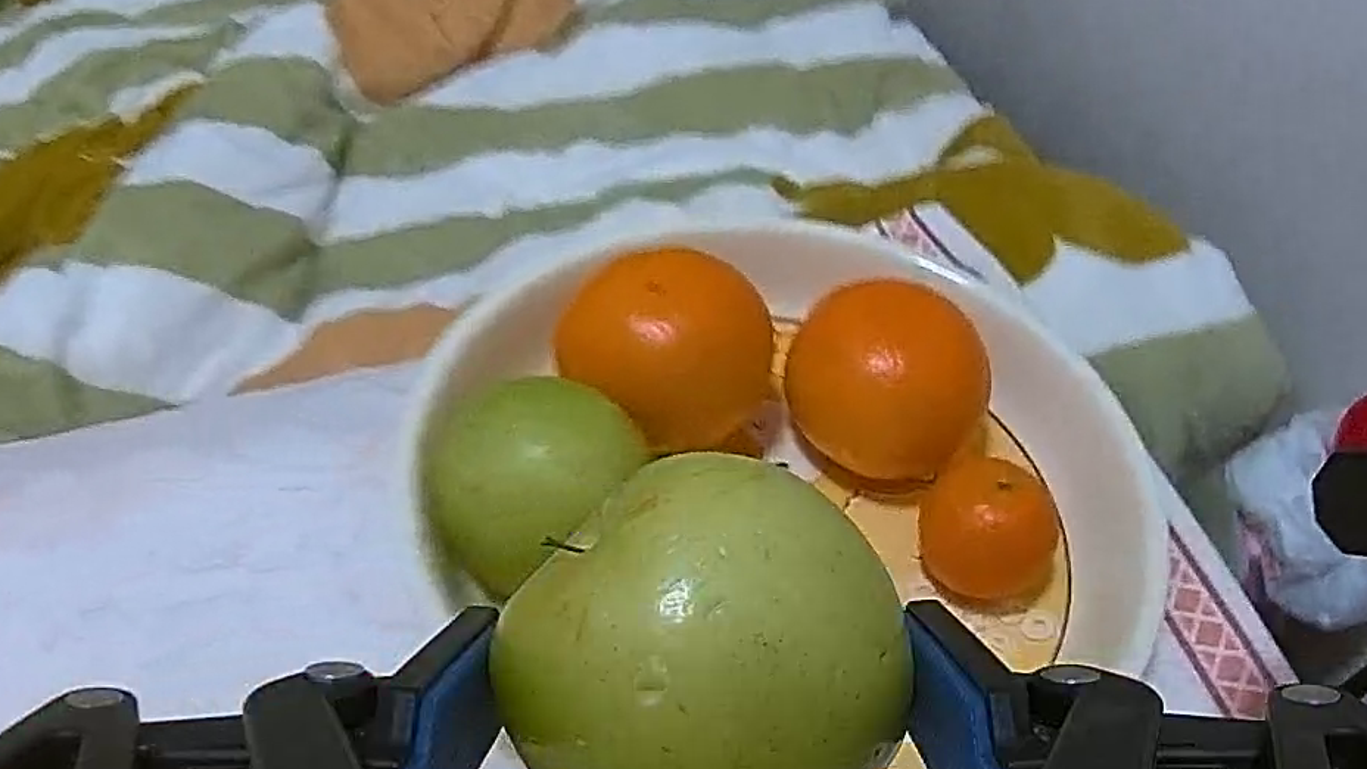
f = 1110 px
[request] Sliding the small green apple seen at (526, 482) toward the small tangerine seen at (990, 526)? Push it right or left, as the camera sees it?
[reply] Right
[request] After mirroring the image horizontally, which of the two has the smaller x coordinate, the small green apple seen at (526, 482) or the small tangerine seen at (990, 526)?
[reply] The small tangerine
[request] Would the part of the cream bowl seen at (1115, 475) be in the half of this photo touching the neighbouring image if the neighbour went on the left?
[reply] No
